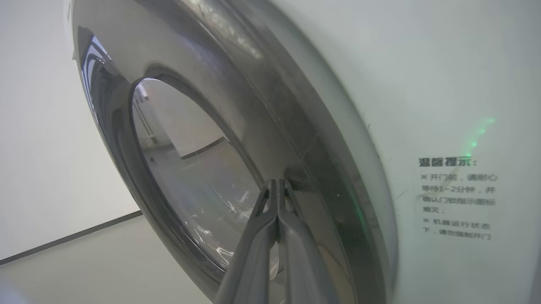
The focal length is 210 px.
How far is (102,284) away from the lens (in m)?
0.810

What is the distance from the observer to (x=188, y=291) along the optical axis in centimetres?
67.1

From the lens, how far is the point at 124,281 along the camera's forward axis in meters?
0.796

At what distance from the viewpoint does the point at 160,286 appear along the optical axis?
2.390 feet
